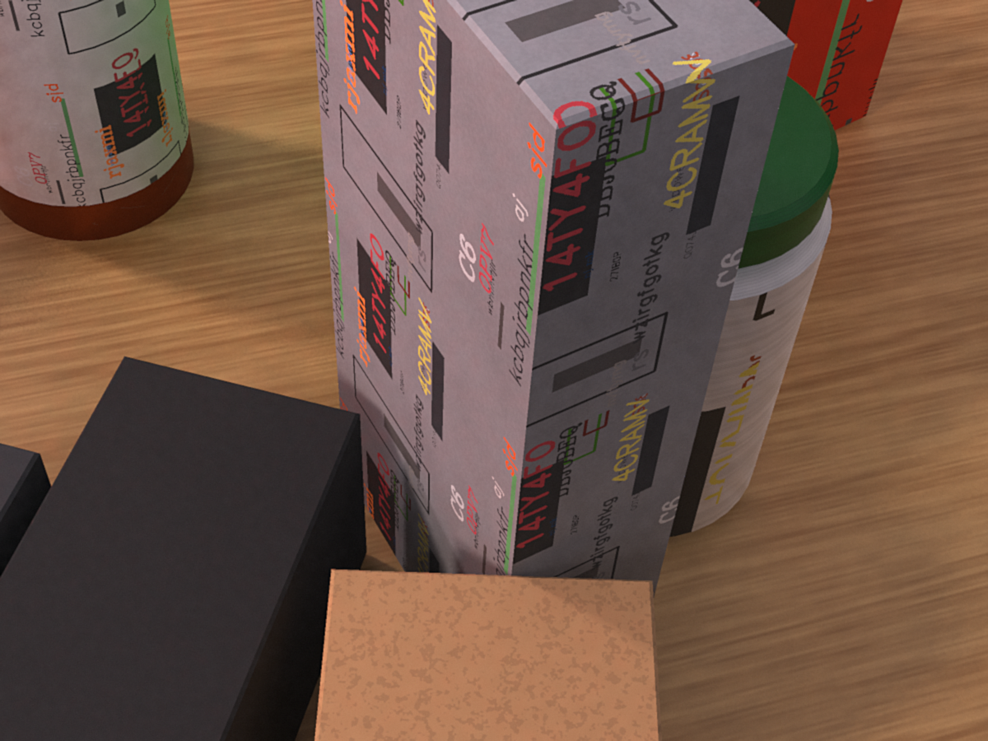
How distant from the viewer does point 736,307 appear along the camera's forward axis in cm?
30.9

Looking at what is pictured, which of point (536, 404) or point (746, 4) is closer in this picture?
point (746, 4)

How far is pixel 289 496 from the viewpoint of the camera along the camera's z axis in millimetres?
317

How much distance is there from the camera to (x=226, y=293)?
433mm

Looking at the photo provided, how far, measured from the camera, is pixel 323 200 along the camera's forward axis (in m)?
0.459

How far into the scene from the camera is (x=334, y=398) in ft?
1.348

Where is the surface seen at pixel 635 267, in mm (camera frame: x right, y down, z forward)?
(23, -17, 237)

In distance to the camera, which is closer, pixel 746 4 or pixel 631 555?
pixel 746 4

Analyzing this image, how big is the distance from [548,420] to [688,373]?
0.031m

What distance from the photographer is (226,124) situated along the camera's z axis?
47.9 cm

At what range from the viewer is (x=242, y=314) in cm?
42.9

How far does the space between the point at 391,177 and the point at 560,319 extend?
0.174 feet

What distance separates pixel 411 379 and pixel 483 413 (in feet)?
0.123

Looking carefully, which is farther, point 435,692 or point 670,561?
point 670,561

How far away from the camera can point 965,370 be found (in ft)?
1.401

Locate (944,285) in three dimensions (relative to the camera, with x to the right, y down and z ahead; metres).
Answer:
(0.138, -0.026, 0.448)

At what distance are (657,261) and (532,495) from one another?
59mm

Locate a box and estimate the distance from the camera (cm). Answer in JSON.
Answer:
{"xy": [536, 263], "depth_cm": 22.5}
